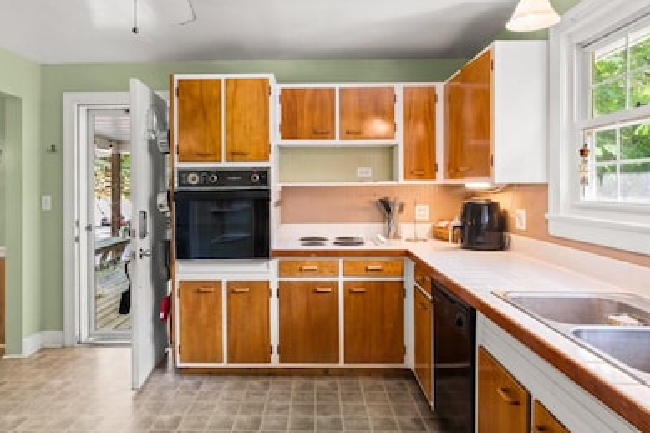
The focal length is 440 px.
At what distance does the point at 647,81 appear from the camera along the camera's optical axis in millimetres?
1912

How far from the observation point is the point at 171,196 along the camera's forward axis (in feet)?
10.1

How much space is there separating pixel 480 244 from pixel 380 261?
2.18 ft

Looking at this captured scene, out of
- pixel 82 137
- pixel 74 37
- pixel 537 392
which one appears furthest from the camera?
pixel 82 137

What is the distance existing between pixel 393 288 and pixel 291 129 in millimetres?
1373

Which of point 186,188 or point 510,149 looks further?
point 186,188

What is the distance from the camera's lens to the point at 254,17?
2684 millimetres

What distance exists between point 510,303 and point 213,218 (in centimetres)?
204

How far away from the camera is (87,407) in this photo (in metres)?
2.70

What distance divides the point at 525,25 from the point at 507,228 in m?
1.65

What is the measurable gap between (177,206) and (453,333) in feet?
6.47

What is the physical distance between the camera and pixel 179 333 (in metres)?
3.11

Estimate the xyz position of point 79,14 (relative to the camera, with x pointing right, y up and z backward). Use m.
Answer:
(-1.52, 1.25, -2.55)

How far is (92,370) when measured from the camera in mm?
3238

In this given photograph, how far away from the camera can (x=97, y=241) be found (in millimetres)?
4082

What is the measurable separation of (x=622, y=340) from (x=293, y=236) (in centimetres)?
253

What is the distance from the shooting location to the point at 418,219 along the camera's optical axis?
3636 mm

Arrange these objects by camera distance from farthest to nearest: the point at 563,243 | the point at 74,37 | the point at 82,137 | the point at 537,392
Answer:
the point at 82,137, the point at 74,37, the point at 563,243, the point at 537,392

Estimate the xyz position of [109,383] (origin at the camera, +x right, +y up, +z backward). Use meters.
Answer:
(-1.49, -1.13, -3.02)

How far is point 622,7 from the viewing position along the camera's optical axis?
1.90 metres

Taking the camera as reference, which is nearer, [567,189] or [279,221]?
[567,189]

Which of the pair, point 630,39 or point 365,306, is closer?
point 630,39

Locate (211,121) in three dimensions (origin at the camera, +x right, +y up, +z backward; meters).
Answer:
(-0.81, 0.68, -3.03)
